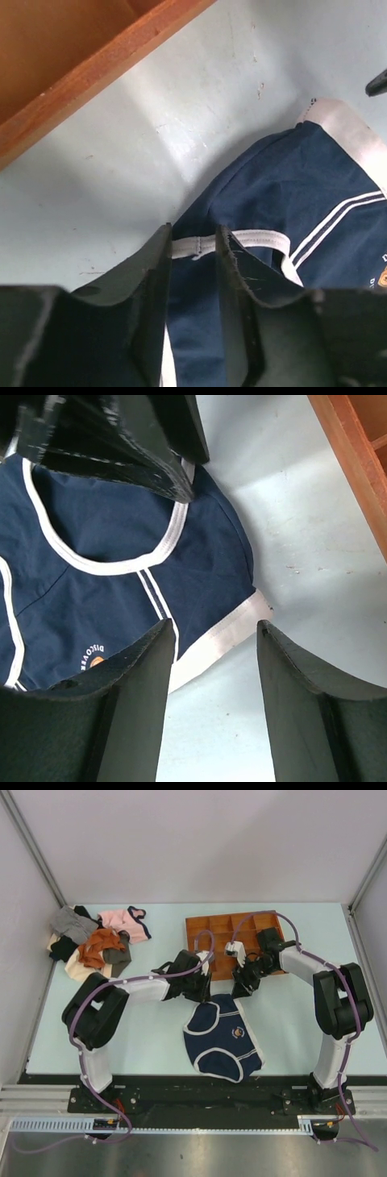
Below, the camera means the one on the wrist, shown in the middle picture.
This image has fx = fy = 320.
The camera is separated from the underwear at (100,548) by 9 in.
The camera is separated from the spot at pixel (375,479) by 5 in.
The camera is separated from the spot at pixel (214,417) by 8 in.
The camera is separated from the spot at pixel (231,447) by 7 in.
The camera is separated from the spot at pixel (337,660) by 7 in.
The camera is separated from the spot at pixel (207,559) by 8 in.
